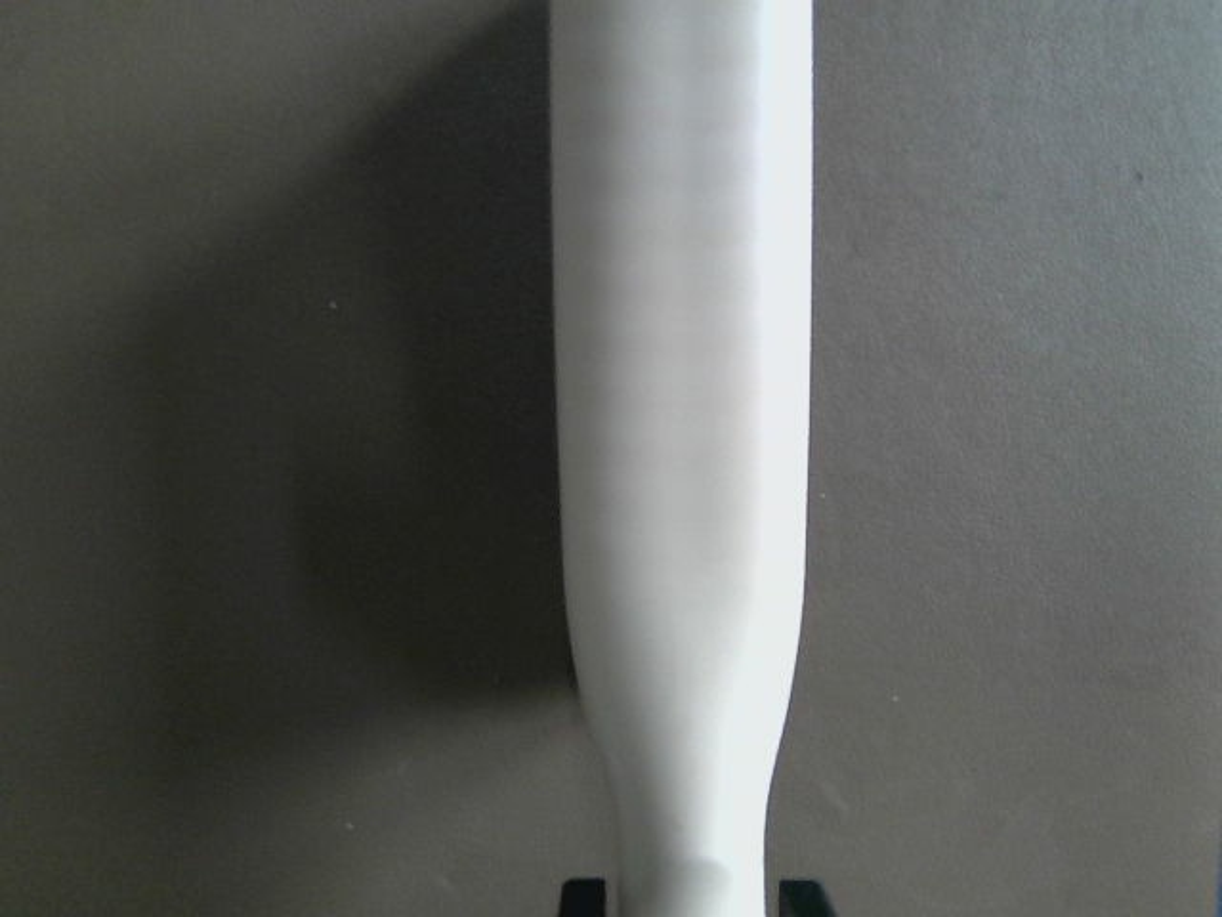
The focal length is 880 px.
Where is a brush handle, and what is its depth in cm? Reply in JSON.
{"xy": [680, 96], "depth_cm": 11.3}
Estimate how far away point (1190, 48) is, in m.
0.188
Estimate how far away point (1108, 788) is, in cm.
20.3
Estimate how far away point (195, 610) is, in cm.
19.8
